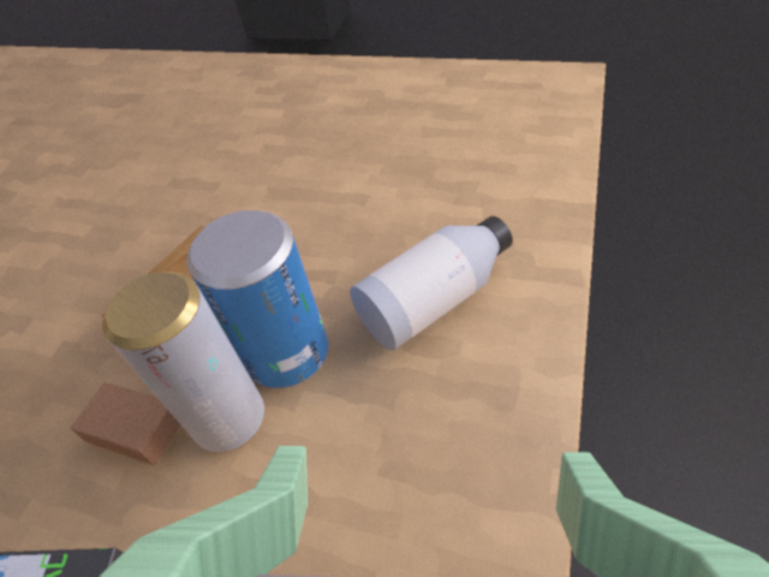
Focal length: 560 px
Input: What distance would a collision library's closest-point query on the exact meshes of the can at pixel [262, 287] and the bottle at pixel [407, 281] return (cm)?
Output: 3
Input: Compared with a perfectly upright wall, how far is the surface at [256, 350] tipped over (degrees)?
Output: 0
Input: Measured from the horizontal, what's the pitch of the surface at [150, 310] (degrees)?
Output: 0
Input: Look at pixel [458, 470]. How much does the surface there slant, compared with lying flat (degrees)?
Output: 0
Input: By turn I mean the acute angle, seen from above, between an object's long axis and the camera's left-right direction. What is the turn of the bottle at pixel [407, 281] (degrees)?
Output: 37
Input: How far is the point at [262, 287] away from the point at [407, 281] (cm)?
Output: 11
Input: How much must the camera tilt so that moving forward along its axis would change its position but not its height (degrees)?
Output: 49
